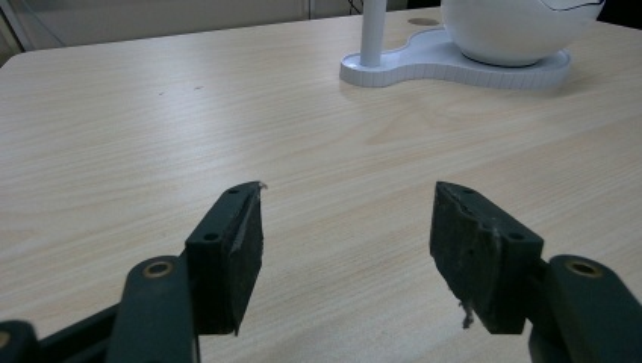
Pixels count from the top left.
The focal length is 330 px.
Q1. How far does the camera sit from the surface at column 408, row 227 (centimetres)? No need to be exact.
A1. roughly 17cm

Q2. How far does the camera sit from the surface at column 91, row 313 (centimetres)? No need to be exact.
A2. roughly 13cm

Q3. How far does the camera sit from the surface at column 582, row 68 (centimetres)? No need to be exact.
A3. roughly 36cm

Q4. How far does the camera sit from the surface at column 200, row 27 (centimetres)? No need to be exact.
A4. roughly 146cm

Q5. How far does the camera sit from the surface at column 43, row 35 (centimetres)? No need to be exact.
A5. roughly 123cm

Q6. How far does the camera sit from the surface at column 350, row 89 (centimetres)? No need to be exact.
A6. roughly 31cm

